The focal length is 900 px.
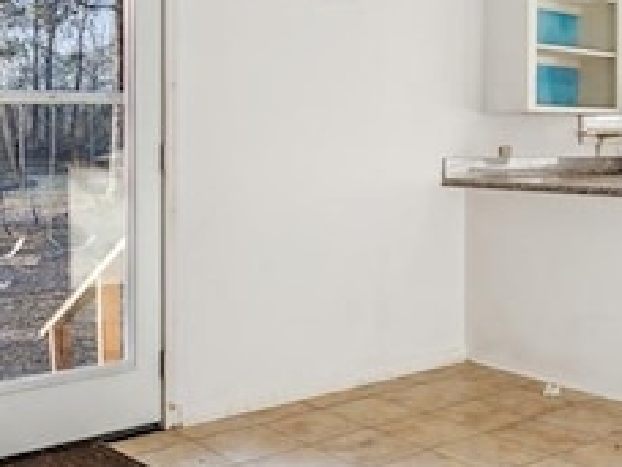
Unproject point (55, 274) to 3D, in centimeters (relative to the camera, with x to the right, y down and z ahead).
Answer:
(-97, 15, 346)

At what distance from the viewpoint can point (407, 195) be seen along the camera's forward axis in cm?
462

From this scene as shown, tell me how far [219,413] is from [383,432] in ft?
2.30

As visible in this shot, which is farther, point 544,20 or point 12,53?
point 544,20

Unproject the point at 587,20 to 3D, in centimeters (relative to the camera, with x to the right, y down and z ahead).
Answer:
(164, -127, 524)

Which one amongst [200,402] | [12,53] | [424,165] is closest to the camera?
[12,53]

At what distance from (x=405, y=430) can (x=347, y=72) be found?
5.39 ft

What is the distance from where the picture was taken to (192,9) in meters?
3.67

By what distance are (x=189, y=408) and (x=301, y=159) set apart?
118 centimetres

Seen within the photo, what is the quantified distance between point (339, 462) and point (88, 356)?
1.04m

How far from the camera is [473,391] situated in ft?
14.4

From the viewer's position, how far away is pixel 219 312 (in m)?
3.92

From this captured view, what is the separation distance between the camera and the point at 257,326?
405 cm

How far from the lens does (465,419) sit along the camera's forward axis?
3.98 m

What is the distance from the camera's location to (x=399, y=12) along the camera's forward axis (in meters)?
4.48

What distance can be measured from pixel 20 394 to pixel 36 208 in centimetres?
68

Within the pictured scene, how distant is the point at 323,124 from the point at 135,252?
1.11m

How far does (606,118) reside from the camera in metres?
5.70

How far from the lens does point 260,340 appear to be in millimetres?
4071

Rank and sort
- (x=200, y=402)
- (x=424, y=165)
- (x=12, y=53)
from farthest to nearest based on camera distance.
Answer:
(x=424, y=165) → (x=200, y=402) → (x=12, y=53)

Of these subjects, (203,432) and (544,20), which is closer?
(203,432)

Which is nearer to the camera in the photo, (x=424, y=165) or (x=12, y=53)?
(x=12, y=53)

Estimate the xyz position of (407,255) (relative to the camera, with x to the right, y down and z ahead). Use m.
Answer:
(0.49, 0.10, 4.66)
